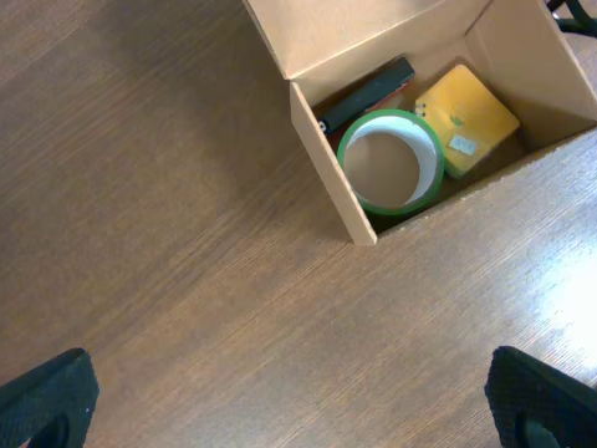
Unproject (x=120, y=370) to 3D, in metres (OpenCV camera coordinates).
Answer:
(-0.171, 0.140, 0.383)

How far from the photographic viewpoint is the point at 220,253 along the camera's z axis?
38.7 centimetres

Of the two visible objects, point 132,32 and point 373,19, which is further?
point 132,32

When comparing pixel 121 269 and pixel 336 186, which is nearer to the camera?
pixel 336 186

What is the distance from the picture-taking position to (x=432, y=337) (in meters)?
0.380

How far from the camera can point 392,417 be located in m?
0.377

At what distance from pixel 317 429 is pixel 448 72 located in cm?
35.6

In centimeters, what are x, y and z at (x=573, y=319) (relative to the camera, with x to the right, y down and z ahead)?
(26.0, 9.0, 37.9)

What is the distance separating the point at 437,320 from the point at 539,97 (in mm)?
213

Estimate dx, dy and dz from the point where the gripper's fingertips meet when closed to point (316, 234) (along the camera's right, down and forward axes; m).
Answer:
(0.018, -0.024, 0.292)

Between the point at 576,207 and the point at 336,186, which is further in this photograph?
the point at 576,207

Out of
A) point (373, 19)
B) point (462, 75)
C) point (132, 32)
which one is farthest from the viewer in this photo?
point (132, 32)

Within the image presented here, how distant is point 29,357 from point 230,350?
0.642ft

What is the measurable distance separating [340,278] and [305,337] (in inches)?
2.57

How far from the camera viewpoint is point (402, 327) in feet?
1.251

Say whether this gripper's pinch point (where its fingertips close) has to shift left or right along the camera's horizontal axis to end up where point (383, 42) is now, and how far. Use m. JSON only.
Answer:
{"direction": "right", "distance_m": 0.068}

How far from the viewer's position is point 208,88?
0.395m

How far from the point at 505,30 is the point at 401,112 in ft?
0.347

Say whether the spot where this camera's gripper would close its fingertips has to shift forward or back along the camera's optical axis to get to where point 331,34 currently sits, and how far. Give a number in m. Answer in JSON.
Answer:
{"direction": "forward", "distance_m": 0.199}

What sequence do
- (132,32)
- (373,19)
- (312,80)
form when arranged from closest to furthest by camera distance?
(373,19)
(312,80)
(132,32)

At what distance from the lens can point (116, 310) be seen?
38.6 centimetres

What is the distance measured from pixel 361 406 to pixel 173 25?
0.412 m

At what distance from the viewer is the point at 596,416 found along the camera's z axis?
63mm

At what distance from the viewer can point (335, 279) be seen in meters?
0.385

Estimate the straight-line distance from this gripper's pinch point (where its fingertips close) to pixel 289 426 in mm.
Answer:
324

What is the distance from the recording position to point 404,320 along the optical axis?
38.2 centimetres

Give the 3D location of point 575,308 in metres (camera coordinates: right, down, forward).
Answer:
(0.262, 0.080, 0.379)
